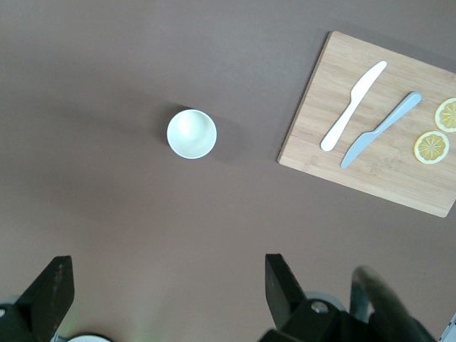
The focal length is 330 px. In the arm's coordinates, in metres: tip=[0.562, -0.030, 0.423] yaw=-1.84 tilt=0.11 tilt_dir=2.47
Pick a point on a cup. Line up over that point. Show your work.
Cup: at (191, 130)
Going straight down, the gripper lands at: (191, 124)
Gap right in the image ~ -0.001 m
Gap up in the image ~ -0.012 m
Image right, in the arm's axes = (cos(yaw), sin(yaw)) = (cos(-1.84), sin(-1.84)) = (-0.266, -0.964)
Image up, in the arm's axes = (-sin(yaw), cos(yaw)) = (0.964, -0.266)
Move = gap right * image right + gap up * image up = -0.001 * (-0.266, -0.964) + (-0.012) * (0.964, -0.266) = (-0.011, 0.004) m
New position = tip + move = (0.562, -0.030) + (-0.011, 0.004) = (0.551, -0.026) m
Length of the move = sqrt((-0.011)**2 + 0.004**2) = 0.012 m
Lined up already (within 0.02 m)? 0.012 < 0.02, so yes
